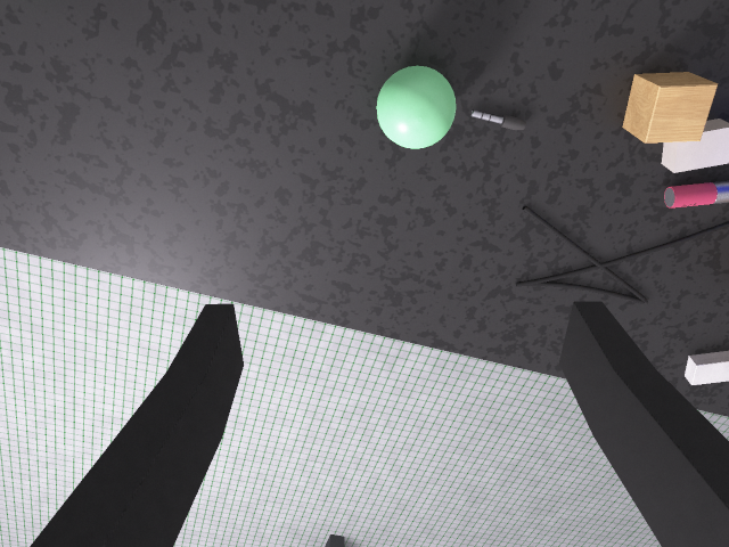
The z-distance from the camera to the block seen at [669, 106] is 431 mm.
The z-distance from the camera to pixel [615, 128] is 488 mm.
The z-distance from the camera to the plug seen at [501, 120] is 475 mm.
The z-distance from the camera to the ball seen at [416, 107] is 412 mm.
